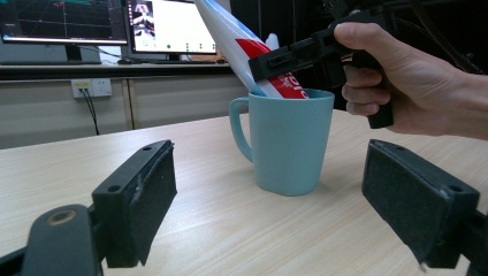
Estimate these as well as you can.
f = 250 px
Could you tell me the width of the cup? In centimetres, please.
About 9.7 centimeters
